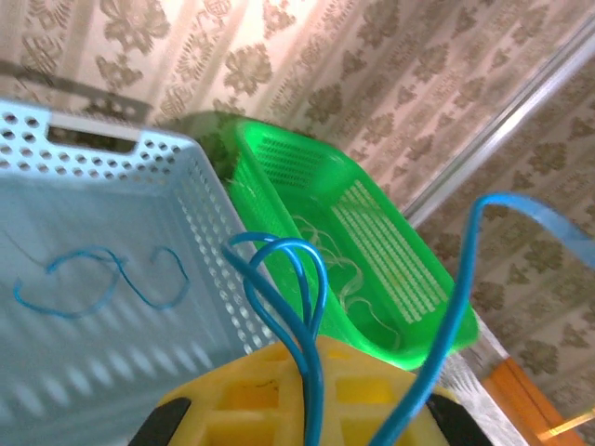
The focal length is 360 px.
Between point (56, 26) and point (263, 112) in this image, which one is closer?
point (56, 26)

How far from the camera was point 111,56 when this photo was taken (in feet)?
1.276

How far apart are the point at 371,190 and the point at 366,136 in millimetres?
114

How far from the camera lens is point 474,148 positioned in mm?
797

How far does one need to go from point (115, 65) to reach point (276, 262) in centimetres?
28.3

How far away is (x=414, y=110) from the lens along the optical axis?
2.147 feet

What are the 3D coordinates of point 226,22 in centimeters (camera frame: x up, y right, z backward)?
(23.1, -8.6, -41.4)

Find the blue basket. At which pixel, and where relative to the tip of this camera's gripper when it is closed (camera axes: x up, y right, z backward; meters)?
(56,391), offset (-0.080, -0.167, -0.149)

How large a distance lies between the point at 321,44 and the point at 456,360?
0.507 m

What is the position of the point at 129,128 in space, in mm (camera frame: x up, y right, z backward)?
(95, -172, -361)

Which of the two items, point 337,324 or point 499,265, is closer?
point 337,324

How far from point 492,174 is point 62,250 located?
0.799 m

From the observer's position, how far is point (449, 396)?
0.064 m

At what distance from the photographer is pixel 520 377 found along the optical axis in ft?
1.946

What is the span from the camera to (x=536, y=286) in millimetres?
708

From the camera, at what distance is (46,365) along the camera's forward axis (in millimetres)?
250

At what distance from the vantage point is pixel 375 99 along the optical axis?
0.597m

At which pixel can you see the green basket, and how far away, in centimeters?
[307, 153], 59.3 centimeters

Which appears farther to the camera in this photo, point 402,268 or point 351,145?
point 351,145
